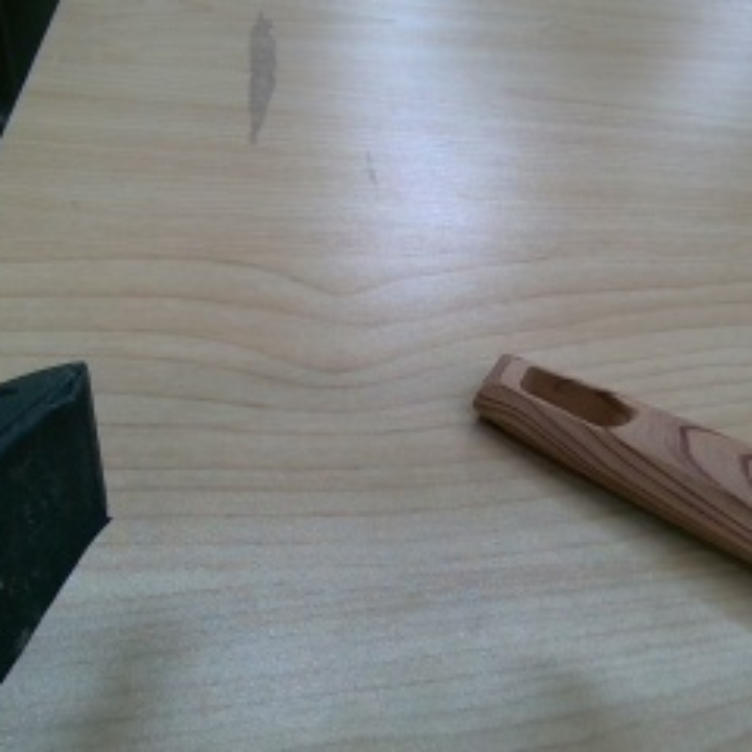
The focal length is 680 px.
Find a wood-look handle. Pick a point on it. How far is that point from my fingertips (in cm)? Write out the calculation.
Where the fingertips would meet: pixel (427, 388), depth ~ 11.2 cm
Wood-look handle: pixel (668, 462), depth ~ 12.9 cm
Forward = object depth - fingertip depth = 12.9 - 11.2 = 1.7 cm
Right of the fingertips ~ 4.8 cm
Down from the fingertips ~ 1.4 cm
Distance = sqrt(forward**2 + right**2 + down**2) = sqrt(1.7**2 + 4.8**2 + 1.4**2) = 5.3 cm
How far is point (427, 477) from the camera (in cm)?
13.6
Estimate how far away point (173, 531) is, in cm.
12.3
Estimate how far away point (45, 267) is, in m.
0.162
